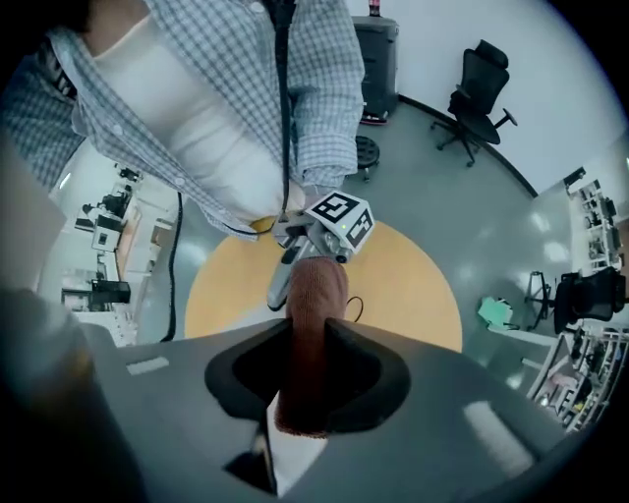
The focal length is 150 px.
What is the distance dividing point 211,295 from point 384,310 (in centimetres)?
57.7

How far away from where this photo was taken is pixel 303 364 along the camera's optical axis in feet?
0.272

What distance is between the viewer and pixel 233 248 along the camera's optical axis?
488mm

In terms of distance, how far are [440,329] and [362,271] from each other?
29.8 cm

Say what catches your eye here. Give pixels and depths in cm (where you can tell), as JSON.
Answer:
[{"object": "black cable", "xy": [285, 109]}, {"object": "folded brown cloth", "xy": [312, 296], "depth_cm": 10.4}, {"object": "grey-green floor", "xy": [472, 225]}, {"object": "checked shirt", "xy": [305, 88]}, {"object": "round yellow desk", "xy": [403, 296], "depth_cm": 35.7}, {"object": "office chair", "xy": [479, 83]}]

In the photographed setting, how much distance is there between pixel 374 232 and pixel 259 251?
1.180 ft

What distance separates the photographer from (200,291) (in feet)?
1.603

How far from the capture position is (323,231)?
22.1 cm

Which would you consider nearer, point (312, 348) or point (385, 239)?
point (312, 348)

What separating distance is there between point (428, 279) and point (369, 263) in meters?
0.181

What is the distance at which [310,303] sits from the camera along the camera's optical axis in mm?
102

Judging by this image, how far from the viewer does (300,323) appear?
96mm

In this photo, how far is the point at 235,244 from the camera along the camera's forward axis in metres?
0.489

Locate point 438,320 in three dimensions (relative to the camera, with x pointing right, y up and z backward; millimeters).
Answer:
(363, -209, -319)

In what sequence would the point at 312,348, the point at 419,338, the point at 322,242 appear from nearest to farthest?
the point at 312,348 → the point at 322,242 → the point at 419,338

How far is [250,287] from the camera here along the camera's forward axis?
17.68 inches

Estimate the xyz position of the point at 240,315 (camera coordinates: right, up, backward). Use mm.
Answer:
(-234, -226, -438)

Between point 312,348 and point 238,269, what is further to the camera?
point 238,269
